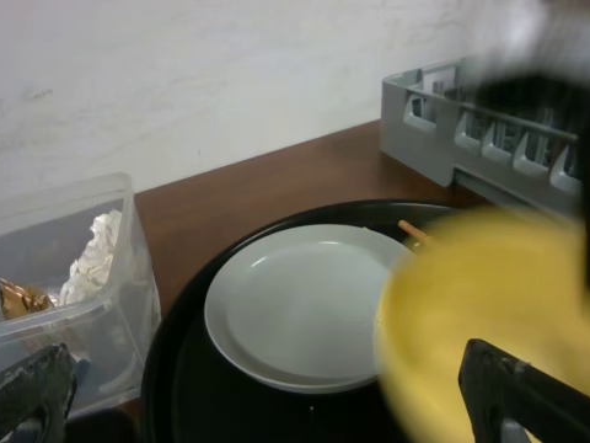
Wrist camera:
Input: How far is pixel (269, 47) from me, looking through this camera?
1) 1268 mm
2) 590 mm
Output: 2
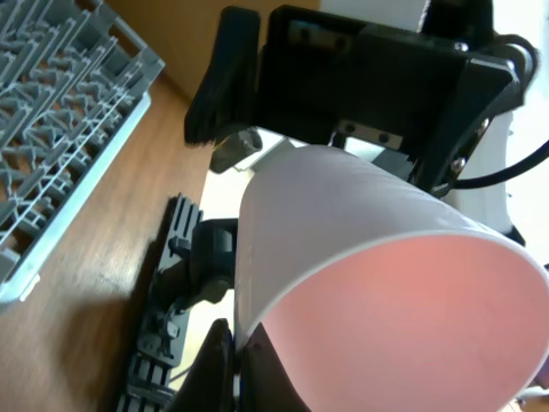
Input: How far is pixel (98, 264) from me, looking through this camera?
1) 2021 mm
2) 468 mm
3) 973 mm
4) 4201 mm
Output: 2
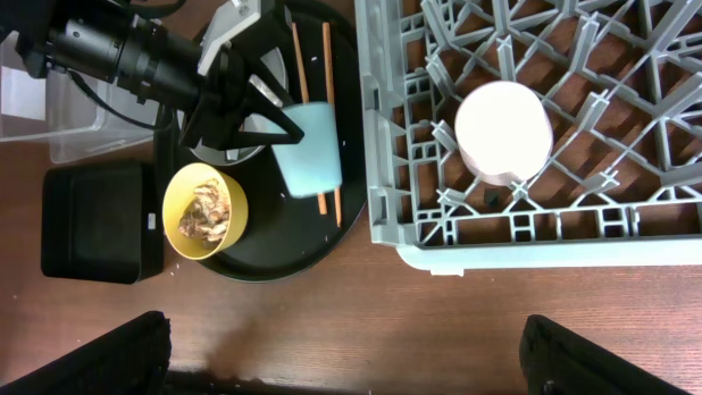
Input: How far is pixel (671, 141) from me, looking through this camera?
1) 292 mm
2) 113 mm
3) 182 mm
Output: 1
